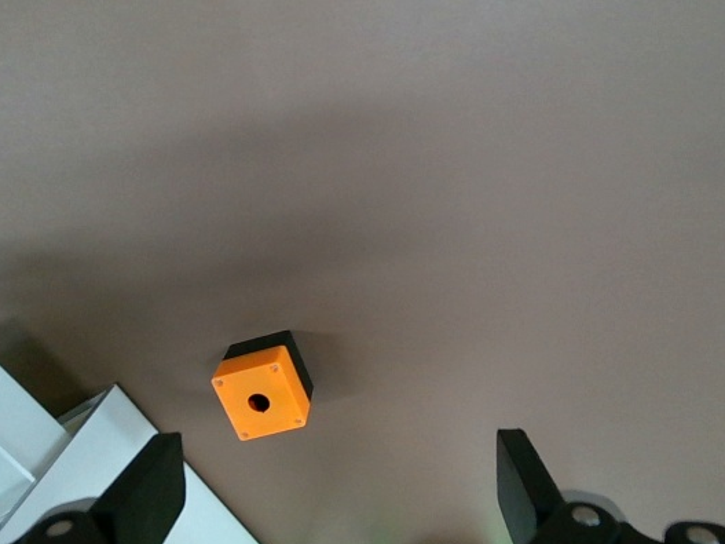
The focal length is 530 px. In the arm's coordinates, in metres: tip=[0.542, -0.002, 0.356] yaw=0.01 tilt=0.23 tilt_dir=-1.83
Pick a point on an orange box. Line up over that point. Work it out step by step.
Orange box: pixel (260, 380)
Spot straight below the gripper: (384, 180)
Error right in the picture ≈ -0.117 m
Error up in the picture ≈ -0.183 m
Picture right, in the arm's axes = (cos(yaw), sin(yaw)) = (cos(0.01), sin(0.01)) = (1.000, 0.010)
Picture up, in the arm's axes = (-sin(yaw), cos(yaw)) = (-0.010, 1.000)
Move = error right × picture right + error up × picture up = -0.117 × (1.000, 0.010) + (-0.183) × (-0.010, 1.000) = (-0.115, -0.184) m
Goal = tip + move = (0.542, -0.002) + (-0.115, -0.184) = (0.427, -0.186) m
Distance to move = √((-0.115)² + (-0.184)²) = 0.217 m
Lined up before the move (within 0.02 m)? 0.217 ≥ 0.02, so no
